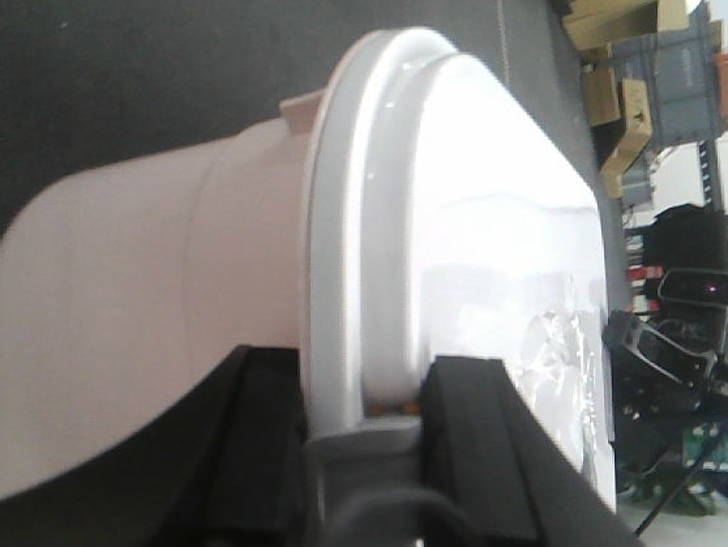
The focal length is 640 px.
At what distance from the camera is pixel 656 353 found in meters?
0.38

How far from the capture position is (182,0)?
12.69 inches

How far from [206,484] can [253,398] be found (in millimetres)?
21

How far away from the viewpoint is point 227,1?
359mm

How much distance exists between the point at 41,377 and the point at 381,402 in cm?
12.8

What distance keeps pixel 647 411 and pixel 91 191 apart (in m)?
0.35

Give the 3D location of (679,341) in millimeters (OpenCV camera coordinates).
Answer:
(205, 44, 427)

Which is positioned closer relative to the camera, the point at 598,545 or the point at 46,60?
the point at 598,545

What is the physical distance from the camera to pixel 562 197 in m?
0.24

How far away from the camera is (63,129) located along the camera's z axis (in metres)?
0.25

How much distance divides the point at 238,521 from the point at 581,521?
0.04 m

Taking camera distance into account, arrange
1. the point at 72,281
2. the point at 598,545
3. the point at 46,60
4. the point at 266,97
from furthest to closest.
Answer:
the point at 266,97 → the point at 46,60 → the point at 72,281 → the point at 598,545

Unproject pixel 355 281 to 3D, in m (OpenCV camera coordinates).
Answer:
(-0.001, 0.001, 0.111)

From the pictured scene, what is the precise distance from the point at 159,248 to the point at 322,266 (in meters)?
0.08

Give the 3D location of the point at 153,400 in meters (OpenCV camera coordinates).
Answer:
(-0.056, 0.034, 0.172)

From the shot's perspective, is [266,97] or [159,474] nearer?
[159,474]

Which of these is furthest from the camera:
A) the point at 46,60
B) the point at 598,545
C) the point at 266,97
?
the point at 266,97

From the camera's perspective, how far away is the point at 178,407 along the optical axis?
0.319ft

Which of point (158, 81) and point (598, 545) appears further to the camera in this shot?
point (158, 81)

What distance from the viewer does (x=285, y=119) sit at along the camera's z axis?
0.529 feet

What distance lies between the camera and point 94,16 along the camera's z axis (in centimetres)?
27.0

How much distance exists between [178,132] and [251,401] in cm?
23.5

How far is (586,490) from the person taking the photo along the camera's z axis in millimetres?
84
